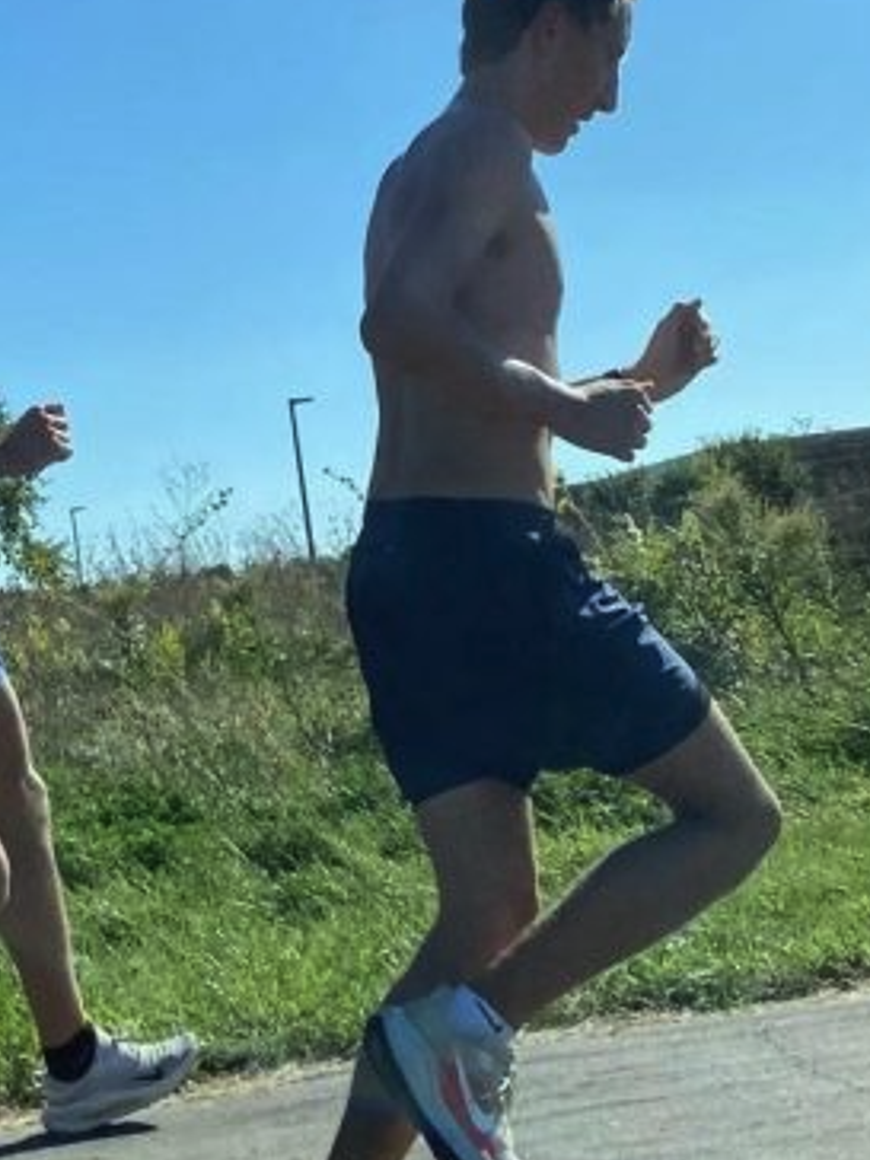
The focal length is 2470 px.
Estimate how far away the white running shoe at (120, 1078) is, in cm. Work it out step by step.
Edge pixels: (42, 1109), (196, 1039)
Real size parallel to the image plane ≈ 34.2 cm
Apparent size = √((196 − 42)² + (1109 − 1039)²) = 169 px
Depth = focal length × real size / apparent size = 2470 × 34.2 / 169 = 499.8 cm
